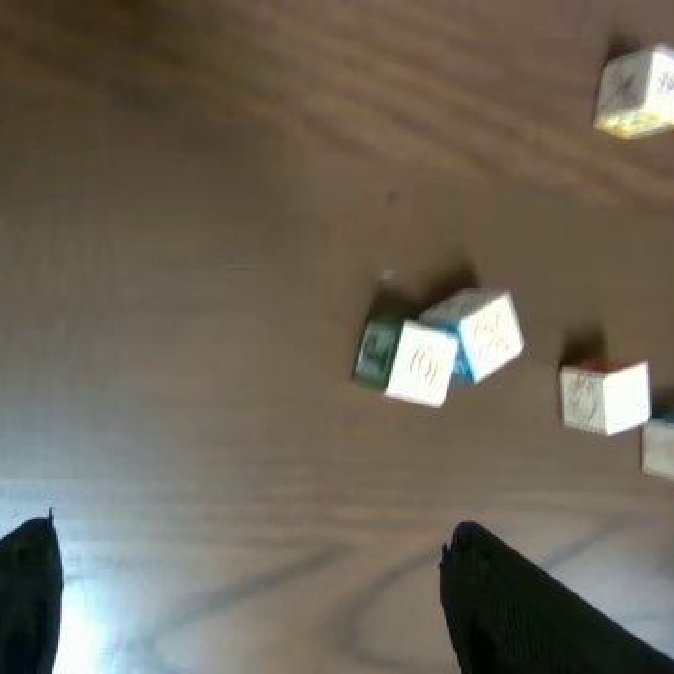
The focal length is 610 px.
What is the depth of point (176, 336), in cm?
24.5
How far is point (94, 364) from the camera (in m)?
0.233
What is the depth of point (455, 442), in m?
0.304
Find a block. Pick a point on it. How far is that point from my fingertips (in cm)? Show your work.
Where the fingertips would meet: at (247, 553), depth: about 9.5 cm
Block: at (643, 105), depth: about 29.7 cm
Ahead = object depth - fingertip depth = 29.7 - 9.5 = 20.2 cm
Right of the fingertips: about 19.3 cm
Down from the fingertips: about -14.8 cm
Total distance = sqrt(ahead^2 + right^2 + down^2) = sqrt(20.2^2 + 19.3^2 + (-14.8)^2) = 31.6 cm
